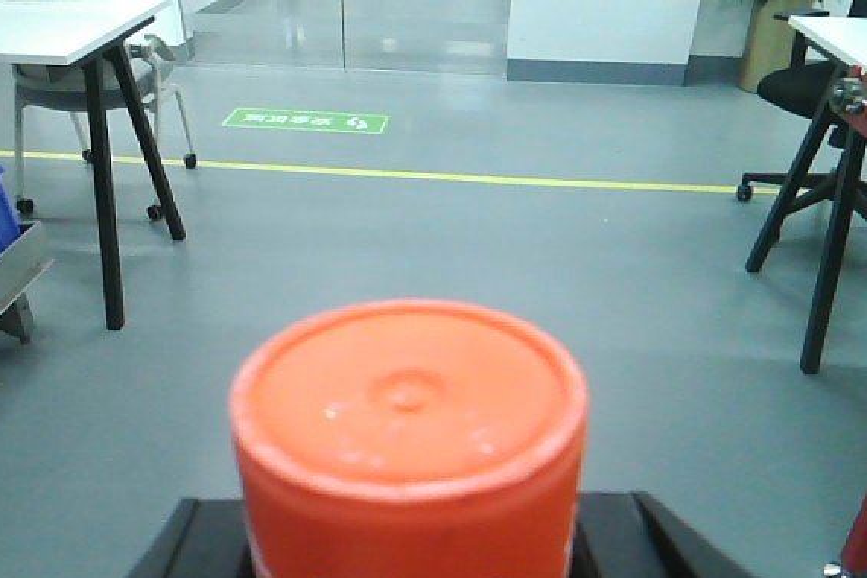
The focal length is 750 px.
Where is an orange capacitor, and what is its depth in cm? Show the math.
Location: (409, 432)
Endpoints: (248, 514), (574, 514)
Apparent size = 574 − 248 = 326 px
True size ≈ 3.6 cm
Distance from the camera = focal length × true size / apparent size = 750 × 3.6 / 326 = 8.3 cm
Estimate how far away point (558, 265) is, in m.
2.395
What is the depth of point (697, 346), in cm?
202.2
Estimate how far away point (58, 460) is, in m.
1.636
